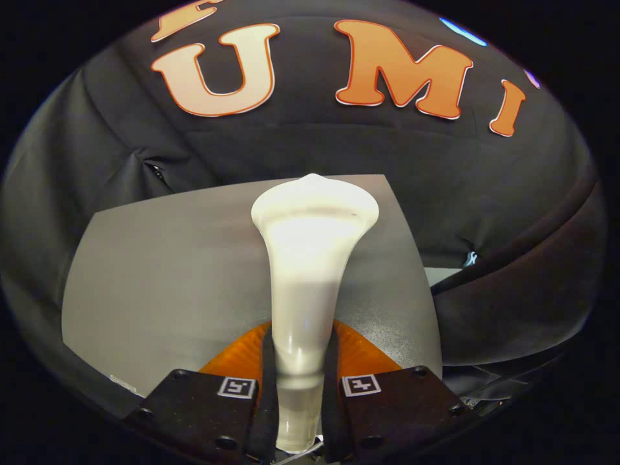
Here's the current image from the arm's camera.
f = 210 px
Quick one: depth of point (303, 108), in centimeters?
Around 44.6 cm.
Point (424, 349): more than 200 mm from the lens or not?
No.
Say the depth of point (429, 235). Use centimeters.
77.5 cm.
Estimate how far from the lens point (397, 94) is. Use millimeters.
Its depth is about 355 mm.
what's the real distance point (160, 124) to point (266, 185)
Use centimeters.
About 67.2 cm, straight-line.
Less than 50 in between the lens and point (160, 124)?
Yes.
